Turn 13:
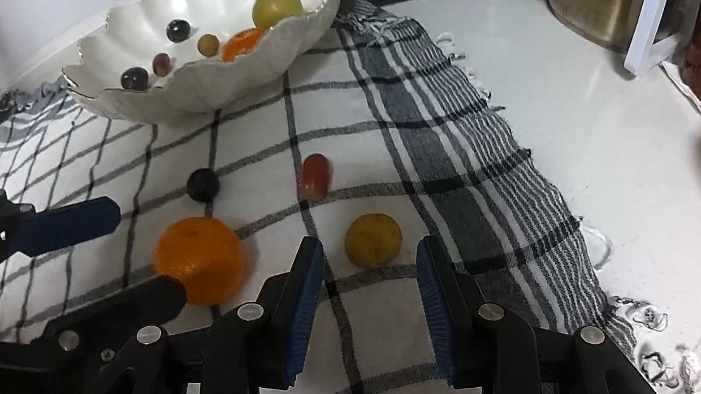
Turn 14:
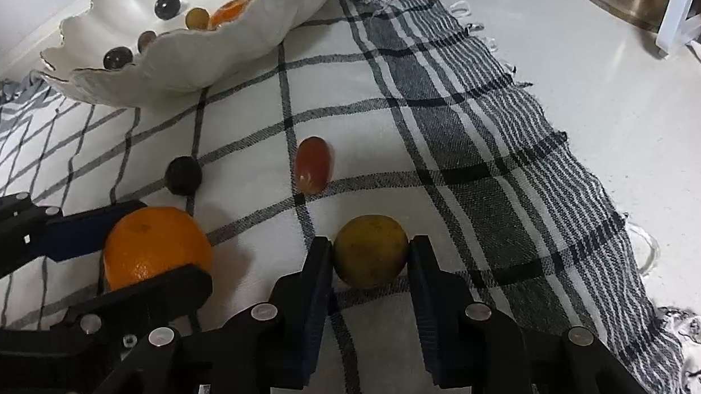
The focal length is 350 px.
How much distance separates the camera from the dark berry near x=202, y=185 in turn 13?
0.195 meters
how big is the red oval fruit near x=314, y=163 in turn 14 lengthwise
0.028 meters
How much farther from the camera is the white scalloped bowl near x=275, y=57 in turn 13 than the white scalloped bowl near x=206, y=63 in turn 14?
0.043 meters
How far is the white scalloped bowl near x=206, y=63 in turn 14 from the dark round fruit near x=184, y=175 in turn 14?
0.064 meters
